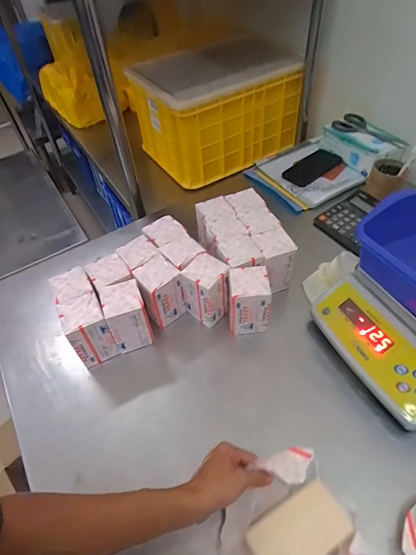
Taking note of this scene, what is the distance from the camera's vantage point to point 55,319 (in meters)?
0.70

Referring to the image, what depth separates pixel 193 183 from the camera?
110.7 centimetres

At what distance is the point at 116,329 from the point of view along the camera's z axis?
0.59m

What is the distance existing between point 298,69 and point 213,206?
25.33 inches

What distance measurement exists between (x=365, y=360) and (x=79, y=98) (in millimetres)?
1498

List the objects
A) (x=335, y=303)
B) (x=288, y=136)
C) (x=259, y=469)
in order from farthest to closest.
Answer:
(x=288, y=136) → (x=335, y=303) → (x=259, y=469)

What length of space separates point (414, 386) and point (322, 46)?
3.150 ft

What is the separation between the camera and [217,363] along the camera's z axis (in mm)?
629

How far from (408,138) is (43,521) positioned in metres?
1.32

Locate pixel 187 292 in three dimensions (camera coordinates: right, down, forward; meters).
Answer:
(-0.039, 0.028, 0.671)

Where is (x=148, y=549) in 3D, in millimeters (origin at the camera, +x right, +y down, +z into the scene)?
(-80, 360, 466)

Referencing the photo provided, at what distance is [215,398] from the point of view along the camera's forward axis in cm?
59.4

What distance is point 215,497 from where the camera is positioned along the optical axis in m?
0.42

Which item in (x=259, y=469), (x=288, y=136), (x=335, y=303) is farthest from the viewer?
(x=288, y=136)

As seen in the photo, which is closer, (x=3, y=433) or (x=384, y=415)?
(x=384, y=415)

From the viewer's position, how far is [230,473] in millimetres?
435

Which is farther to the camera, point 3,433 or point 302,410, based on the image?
point 3,433

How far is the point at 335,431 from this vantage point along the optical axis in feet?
1.78

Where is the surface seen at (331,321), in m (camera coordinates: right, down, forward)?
(0.221, 0.078, 0.627)

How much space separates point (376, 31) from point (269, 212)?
715mm

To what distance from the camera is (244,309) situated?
608 millimetres

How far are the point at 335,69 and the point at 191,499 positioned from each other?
117.0cm
